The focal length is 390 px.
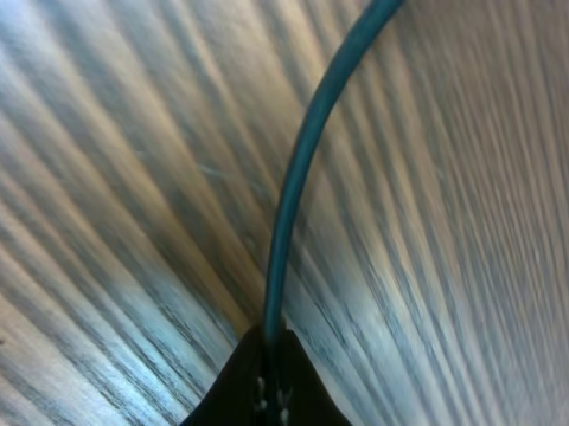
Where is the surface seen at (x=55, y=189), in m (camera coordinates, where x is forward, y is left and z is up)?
(0.072, 0.044, 0.004)

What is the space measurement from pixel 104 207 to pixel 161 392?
0.05 meters

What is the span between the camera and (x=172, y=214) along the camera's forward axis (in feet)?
0.26

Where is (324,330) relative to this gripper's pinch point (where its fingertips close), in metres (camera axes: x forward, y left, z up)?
(0.004, -0.014, 0.004)

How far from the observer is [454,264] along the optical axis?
100mm

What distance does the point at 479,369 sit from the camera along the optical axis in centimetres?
11.9

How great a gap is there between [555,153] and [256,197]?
7.3 centimetres

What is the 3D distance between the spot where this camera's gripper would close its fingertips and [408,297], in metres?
0.04

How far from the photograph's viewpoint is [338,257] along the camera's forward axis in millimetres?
92

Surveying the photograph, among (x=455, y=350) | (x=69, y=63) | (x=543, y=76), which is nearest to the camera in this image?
(x=69, y=63)

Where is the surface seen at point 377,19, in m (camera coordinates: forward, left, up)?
(0.073, -0.017, 0.037)

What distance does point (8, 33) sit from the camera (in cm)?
6.1

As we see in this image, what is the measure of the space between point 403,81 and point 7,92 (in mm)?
74

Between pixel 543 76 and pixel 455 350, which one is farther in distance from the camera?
pixel 455 350

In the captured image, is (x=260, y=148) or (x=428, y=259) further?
(x=428, y=259)

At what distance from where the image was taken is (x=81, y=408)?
0.304 feet

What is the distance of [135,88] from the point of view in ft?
0.22

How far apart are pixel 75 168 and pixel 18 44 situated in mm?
22

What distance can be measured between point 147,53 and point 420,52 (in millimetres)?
52

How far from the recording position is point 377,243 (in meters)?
0.09

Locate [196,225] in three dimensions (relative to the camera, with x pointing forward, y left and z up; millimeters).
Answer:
(81, 19, -3)

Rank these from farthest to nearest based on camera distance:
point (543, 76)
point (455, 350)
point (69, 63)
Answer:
point (455, 350) > point (543, 76) > point (69, 63)

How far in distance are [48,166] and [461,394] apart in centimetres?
13.0

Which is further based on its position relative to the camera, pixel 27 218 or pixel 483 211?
pixel 483 211

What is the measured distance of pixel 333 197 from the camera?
85mm

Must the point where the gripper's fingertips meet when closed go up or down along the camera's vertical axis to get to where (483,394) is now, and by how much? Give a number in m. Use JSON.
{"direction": "down", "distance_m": 0.024}

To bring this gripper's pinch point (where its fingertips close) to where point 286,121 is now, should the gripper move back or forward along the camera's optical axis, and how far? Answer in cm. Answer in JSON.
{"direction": "back", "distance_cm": 1.8}
